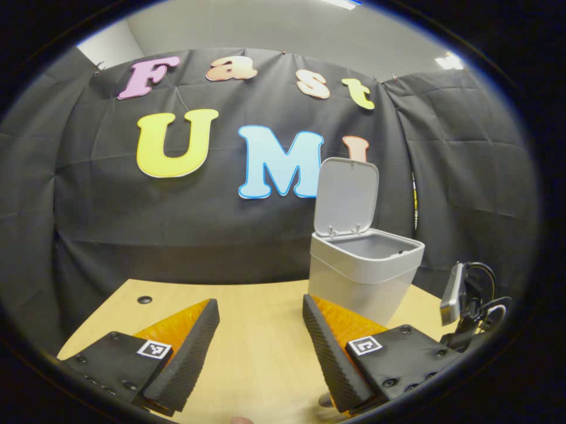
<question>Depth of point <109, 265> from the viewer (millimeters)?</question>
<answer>About 510 mm.</answer>
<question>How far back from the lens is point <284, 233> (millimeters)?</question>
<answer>About 724 mm.</answer>
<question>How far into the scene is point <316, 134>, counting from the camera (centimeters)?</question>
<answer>About 71.9 cm.</answer>
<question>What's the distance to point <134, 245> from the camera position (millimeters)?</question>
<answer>About 547 mm.</answer>
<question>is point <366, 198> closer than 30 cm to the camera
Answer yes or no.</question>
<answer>No.</answer>
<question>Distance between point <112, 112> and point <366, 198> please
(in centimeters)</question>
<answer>About 104.6 cm.</answer>
